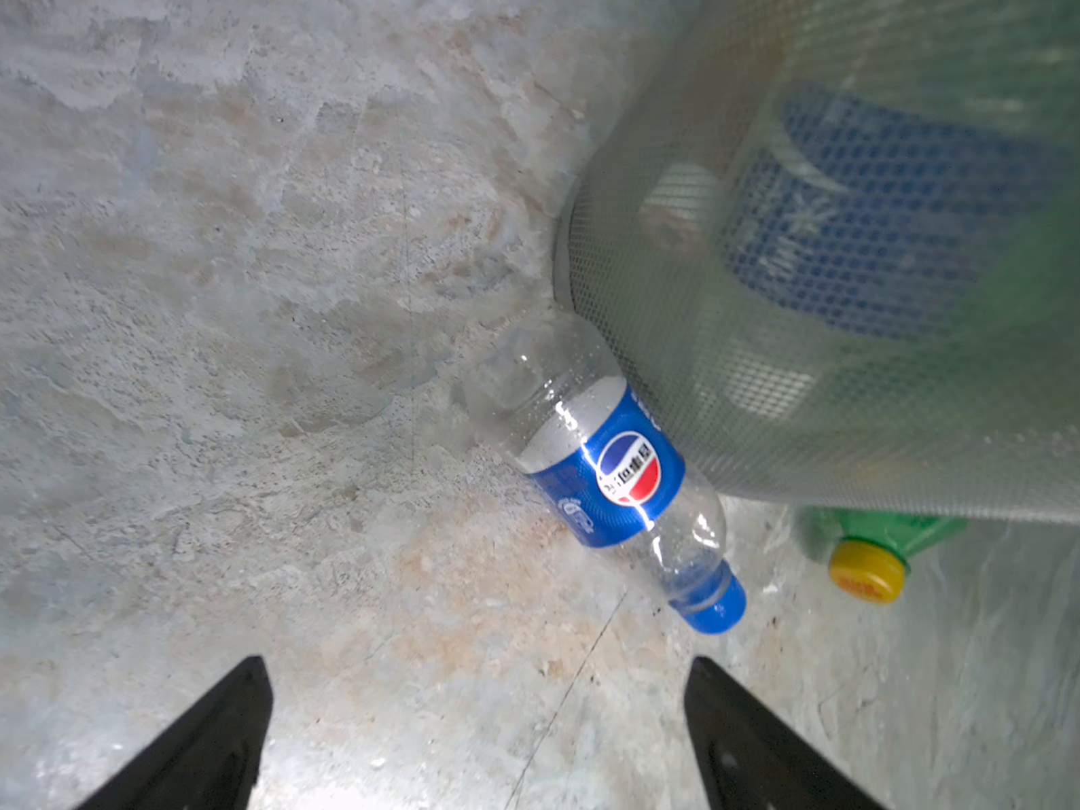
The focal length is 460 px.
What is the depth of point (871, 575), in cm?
23.4
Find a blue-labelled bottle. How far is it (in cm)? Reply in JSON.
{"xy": [557, 412], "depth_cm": 17.0}
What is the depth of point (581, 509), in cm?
18.2
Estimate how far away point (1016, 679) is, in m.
0.322
